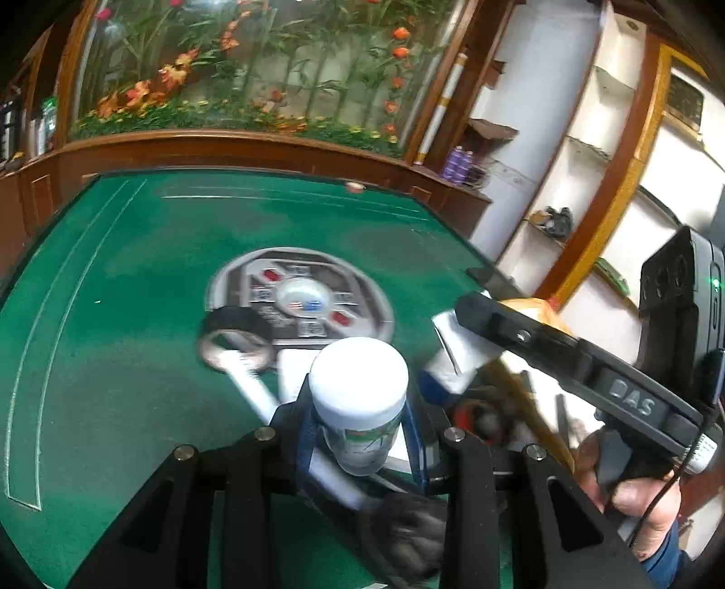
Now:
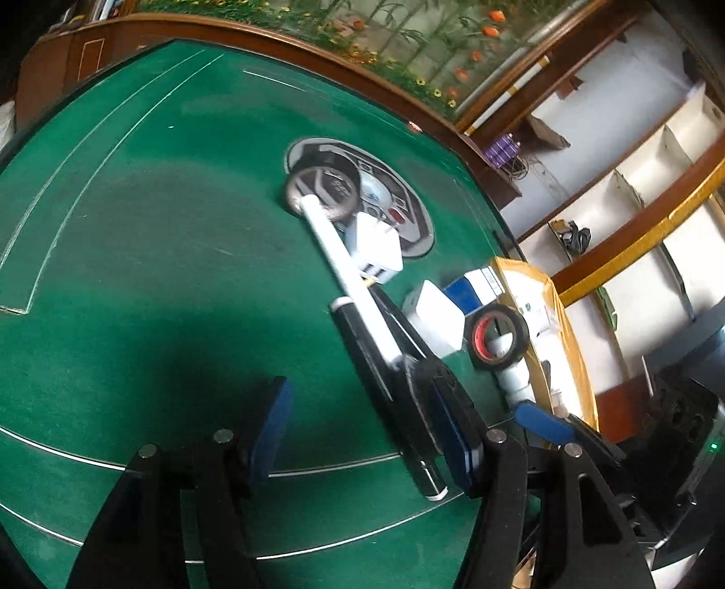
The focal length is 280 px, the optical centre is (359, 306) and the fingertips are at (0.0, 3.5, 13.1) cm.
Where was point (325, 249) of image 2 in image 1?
[255, 407]
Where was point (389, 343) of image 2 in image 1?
[344, 490]
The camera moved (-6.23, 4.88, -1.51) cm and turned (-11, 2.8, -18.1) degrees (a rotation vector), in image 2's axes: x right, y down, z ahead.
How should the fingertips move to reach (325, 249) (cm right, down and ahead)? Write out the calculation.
Same point in image 1: (255, 407)
Lens distortion: too large to triangulate
Depth by eye ≈ 19.3 cm
Right of the camera = (x - centre x) · depth / focal length = (325 - 359) · 19.3 / 280 = -2.3 cm
Down from the camera = (y - centre y) · depth / focal length = (249 - 306) · 19.3 / 280 = -3.9 cm
From the fingertips = (right, down, depth) - fingertips = (-2.3, -3.9, 19.3) - (0.0, 3.5, 13.1) = (-2.3, -7.4, 6.2) cm
Between the fingers? no
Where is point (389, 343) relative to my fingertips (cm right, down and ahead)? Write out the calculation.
Same point in image 1: (344, 490)
Lens distortion: too large to triangulate
Depth by eye ≈ 17.8 cm
Right of the camera = (x - centre x) · depth / focal length = (389 - 359) · 17.8 / 280 = 1.9 cm
Down from the camera = (y - centre y) · depth / focal length = (343 - 306) · 17.8 / 280 = 2.4 cm
From the fingertips = (right, down, depth) - fingertips = (1.9, 2.4, 17.8) - (0.0, 3.5, 13.1) = (1.9, -1.1, 4.7) cm
Between the fingers? no
